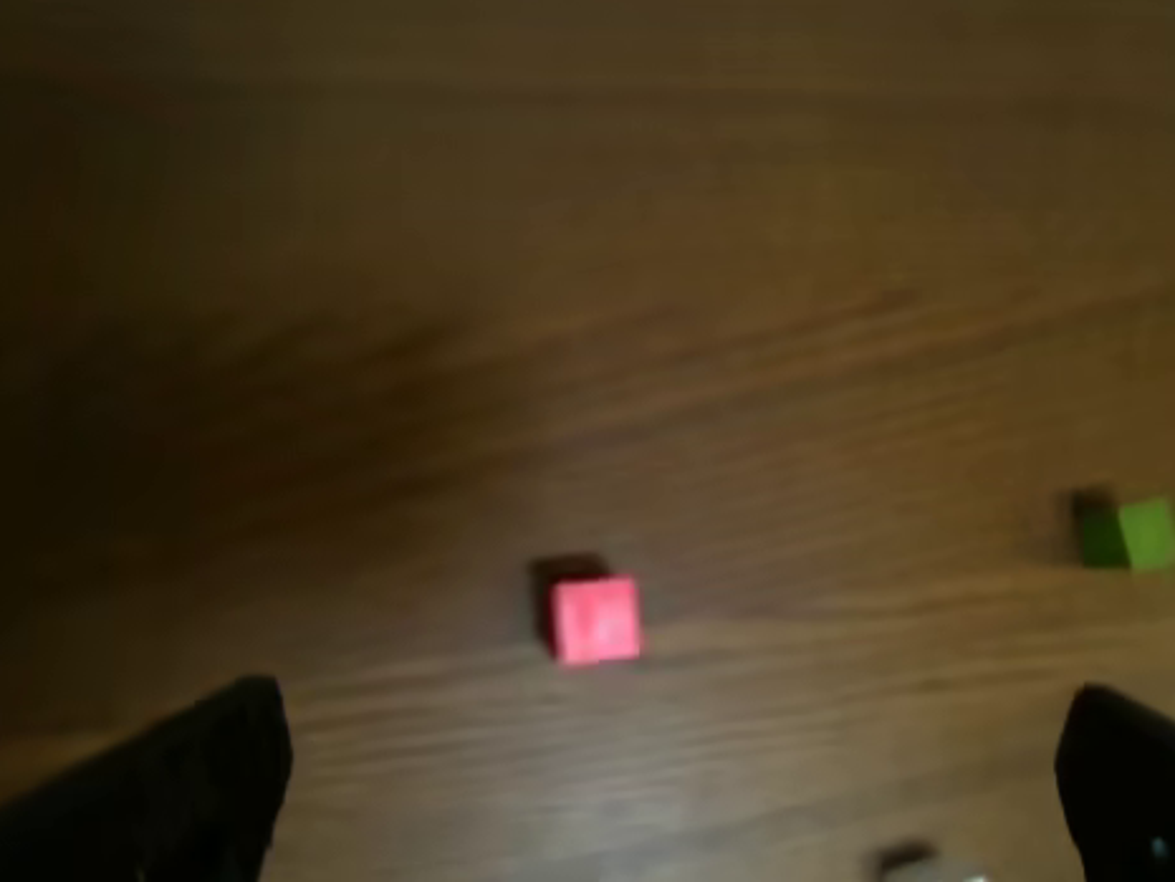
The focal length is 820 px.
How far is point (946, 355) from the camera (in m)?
0.355
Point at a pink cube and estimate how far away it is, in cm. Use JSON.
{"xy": [592, 602], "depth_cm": 27.0}
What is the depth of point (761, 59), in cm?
36.2
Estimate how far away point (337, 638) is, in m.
0.272
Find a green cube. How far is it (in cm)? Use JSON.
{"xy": [1125, 531], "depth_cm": 33.3}
